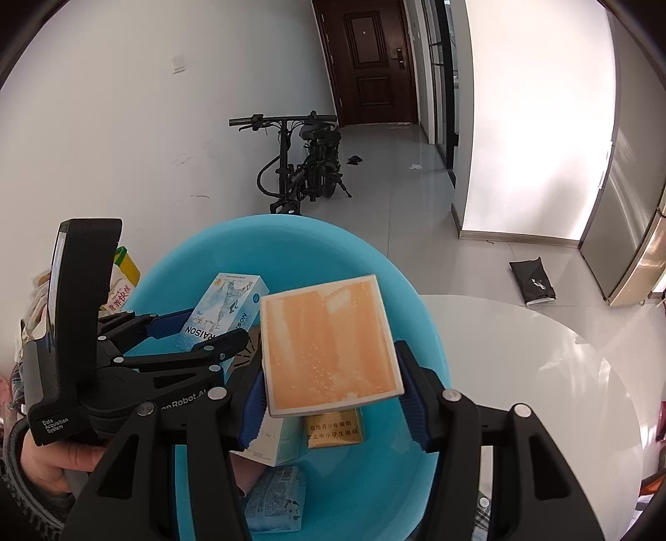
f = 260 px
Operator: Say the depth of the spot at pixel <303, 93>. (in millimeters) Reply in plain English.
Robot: The range from the camera to the spot at pixel <303, 93> is 2099 millimeters.
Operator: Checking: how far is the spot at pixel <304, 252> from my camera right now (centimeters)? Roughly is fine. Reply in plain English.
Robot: The depth of the spot at pixel <304, 252> is 20 centimeters.
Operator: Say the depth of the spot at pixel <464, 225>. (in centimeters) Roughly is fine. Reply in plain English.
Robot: Measured from the camera, the spot at pixel <464, 225> is 136 centimeters away.
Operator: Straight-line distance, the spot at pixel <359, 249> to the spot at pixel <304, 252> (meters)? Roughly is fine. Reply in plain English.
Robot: The actual distance between the spot at pixel <359, 249> and the spot at pixel <304, 252> is close to 0.05 meters.
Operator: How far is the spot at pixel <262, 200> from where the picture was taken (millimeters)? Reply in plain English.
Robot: The spot at pixel <262, 200> sits 1628 millimeters from the camera.
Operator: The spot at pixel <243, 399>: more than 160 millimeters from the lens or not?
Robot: no
